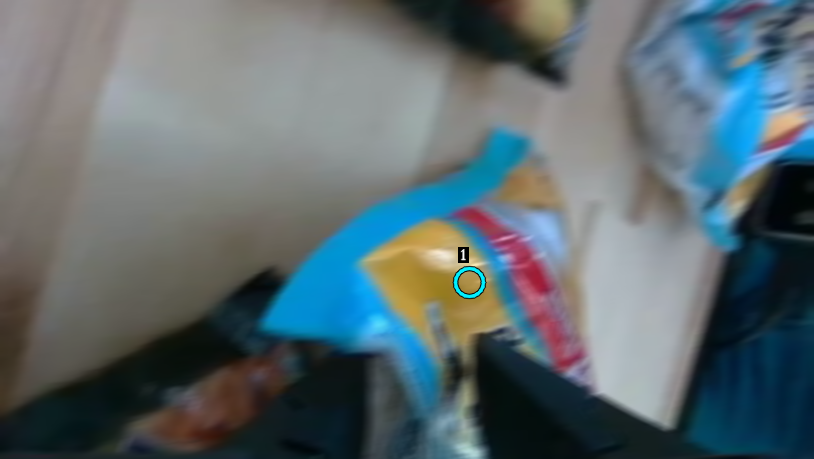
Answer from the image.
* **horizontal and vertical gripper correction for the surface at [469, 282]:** Right by 11 millimeters, up by 16 millimeters
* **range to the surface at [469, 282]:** 109 millimeters
